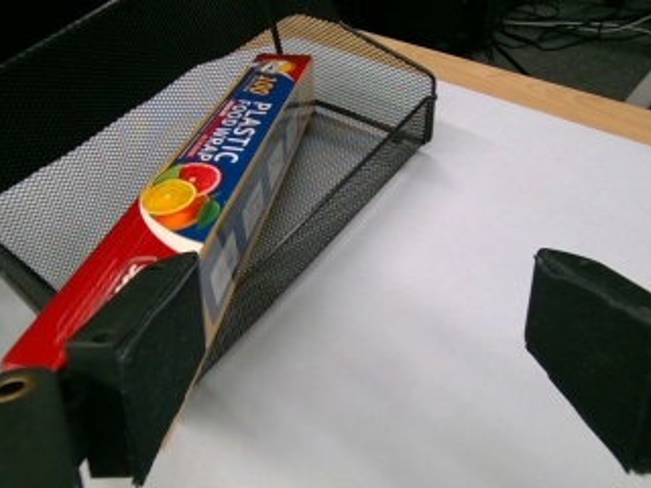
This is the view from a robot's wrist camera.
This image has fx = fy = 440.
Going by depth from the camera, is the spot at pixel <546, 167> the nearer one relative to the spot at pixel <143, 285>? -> no
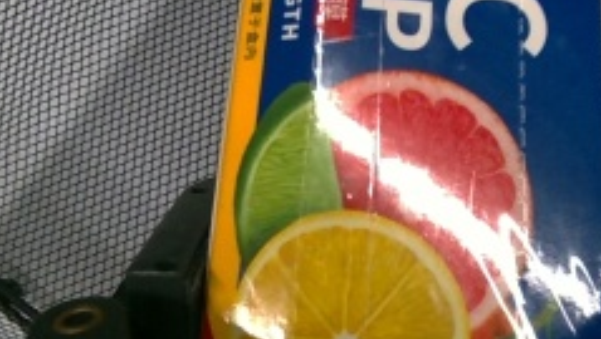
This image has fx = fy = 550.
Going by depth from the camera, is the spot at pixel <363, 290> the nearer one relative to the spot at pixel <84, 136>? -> yes
